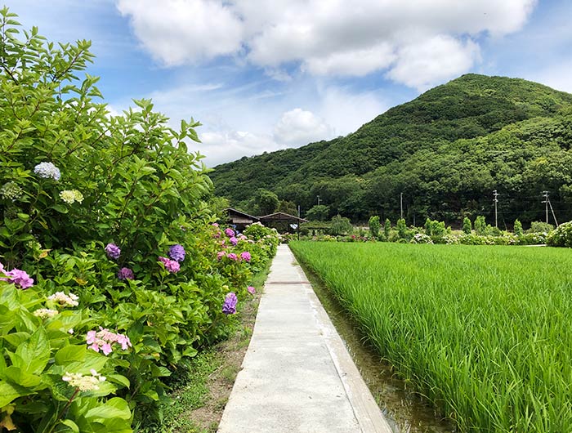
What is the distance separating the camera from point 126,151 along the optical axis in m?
2.00

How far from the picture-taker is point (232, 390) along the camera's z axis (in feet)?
6.59

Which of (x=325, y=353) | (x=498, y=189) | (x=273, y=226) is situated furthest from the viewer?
(x=498, y=189)

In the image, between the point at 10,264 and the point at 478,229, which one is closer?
the point at 10,264

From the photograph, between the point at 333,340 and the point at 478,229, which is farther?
the point at 478,229

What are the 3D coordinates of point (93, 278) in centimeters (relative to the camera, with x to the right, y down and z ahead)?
(-91, 29, 171)

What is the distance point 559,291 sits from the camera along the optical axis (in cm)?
349

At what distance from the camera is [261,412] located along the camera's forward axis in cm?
175

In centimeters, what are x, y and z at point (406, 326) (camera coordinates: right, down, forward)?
(85, 77, 254)

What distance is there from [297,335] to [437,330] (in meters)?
1.19

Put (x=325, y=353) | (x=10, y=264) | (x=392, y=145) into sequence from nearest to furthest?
(x=10, y=264) < (x=325, y=353) < (x=392, y=145)

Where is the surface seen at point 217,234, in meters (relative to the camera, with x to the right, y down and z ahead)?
(-0.73, 0.20, 3.85)

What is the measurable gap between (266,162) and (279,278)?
54854 mm

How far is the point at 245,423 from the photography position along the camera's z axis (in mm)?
1662

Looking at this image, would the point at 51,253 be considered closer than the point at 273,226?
Yes

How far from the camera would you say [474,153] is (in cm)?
4534

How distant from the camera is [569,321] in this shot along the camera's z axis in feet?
7.70

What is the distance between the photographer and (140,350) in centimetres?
133

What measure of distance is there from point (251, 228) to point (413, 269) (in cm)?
674

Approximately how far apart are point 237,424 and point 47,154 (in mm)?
1546

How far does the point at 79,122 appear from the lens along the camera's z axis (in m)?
1.96

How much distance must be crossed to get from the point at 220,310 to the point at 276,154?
62225mm

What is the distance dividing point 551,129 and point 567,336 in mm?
51974
